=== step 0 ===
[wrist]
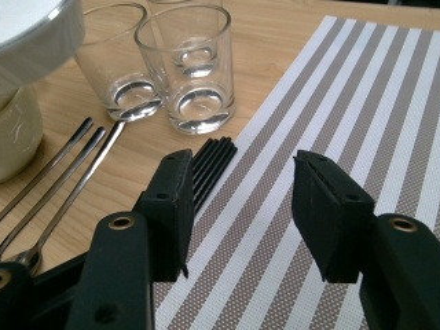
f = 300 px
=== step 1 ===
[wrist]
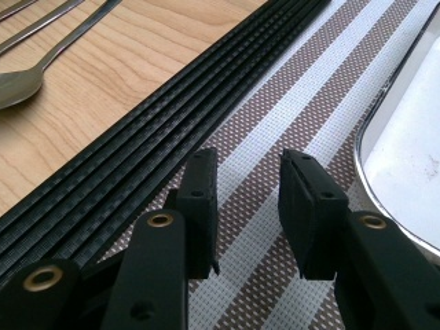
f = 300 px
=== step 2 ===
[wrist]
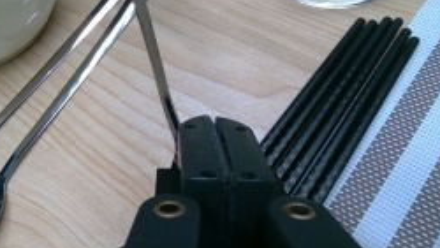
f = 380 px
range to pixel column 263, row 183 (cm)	8.2
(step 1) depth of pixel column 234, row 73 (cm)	14.3
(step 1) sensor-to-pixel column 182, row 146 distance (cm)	12.3
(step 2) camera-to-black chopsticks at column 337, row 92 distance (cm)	16.7
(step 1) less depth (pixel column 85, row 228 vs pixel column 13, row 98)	pixel column 85, row 228
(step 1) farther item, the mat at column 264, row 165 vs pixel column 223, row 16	pixel column 223, row 16
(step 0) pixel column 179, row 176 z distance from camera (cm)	8.6
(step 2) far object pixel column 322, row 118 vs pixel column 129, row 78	pixel column 129, row 78
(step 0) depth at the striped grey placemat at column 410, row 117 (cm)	24.3
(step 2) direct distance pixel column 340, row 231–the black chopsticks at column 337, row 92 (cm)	10.6
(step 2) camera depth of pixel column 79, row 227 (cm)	14.8
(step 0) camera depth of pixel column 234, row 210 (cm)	21.1
